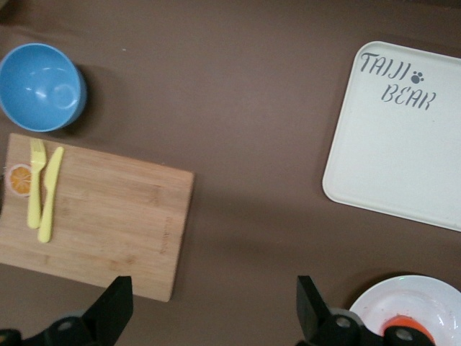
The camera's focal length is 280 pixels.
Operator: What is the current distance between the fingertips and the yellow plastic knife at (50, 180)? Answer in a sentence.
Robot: Right now, the yellow plastic knife at (50, 180) is 445 millimeters from the gripper tips.
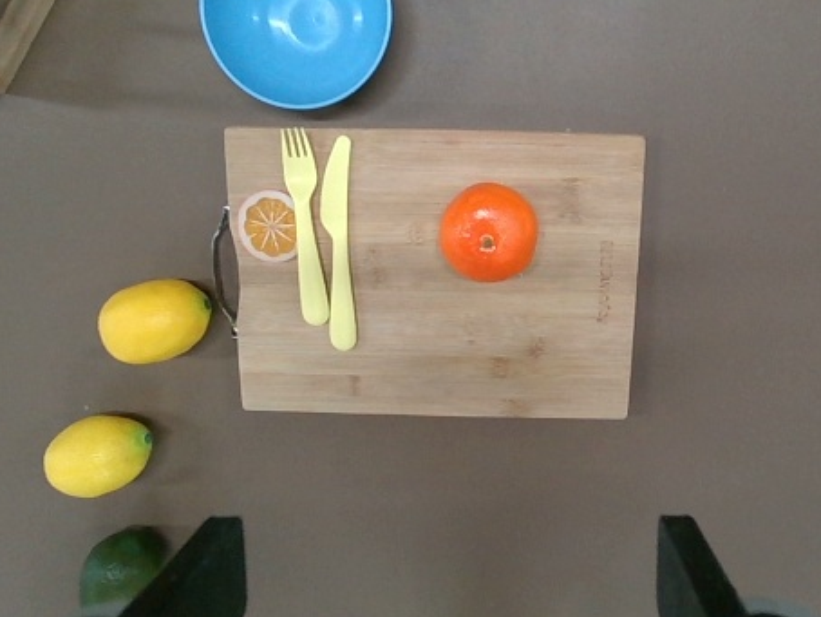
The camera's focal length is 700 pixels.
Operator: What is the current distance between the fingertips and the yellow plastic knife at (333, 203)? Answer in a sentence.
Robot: Right now, the yellow plastic knife at (333, 203) is 423 millimeters from the gripper tips.
